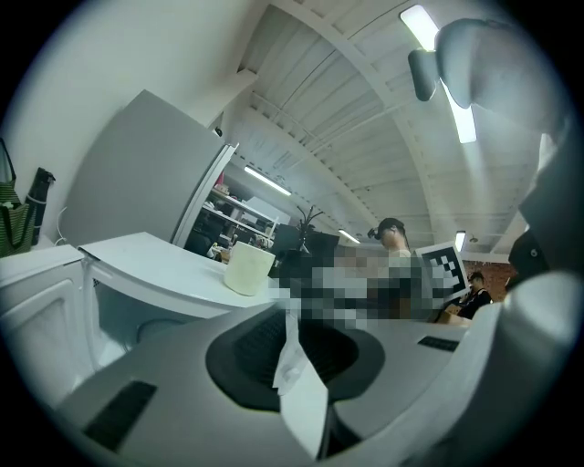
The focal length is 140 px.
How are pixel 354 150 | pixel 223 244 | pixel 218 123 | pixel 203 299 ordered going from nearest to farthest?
pixel 203 299 → pixel 218 123 → pixel 354 150 → pixel 223 244

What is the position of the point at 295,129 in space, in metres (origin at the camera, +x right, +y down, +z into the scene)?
(0.038, -1.639, 1.889)

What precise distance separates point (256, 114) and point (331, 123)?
1164mm

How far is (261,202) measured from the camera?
13.923ft

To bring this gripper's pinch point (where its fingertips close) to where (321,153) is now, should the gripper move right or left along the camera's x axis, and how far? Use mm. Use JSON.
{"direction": "right", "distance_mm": 503}

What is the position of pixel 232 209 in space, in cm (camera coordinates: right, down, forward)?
(-151.2, -56.6, 324.9)

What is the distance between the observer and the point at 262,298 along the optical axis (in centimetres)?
25.9

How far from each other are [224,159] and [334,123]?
1780mm

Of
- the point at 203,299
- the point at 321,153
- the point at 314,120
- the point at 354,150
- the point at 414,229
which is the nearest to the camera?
the point at 203,299

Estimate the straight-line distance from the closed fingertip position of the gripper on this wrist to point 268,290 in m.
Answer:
0.253

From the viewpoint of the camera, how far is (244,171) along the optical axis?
11.135 feet

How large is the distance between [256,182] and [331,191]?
2.037m

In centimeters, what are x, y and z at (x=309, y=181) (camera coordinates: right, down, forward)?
(40.3, -121.1, 314.0)

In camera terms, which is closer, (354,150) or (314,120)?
(314,120)

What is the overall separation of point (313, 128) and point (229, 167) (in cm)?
239.0

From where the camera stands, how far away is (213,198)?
2994mm

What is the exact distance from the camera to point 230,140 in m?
2.562

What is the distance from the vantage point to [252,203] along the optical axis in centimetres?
414.1

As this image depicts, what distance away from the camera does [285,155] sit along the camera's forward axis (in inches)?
101.22

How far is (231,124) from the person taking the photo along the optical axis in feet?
5.103

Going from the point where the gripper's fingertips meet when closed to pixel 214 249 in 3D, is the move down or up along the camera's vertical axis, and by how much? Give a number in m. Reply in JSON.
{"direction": "down", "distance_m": 0.278}

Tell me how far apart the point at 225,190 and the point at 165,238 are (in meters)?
2.693

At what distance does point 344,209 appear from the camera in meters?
3.785

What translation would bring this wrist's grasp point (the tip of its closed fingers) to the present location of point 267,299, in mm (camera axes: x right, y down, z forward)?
(-60, 88, 157)

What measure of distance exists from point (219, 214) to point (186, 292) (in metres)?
3.082

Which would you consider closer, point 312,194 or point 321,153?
point 321,153

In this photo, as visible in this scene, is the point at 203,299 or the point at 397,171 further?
the point at 397,171
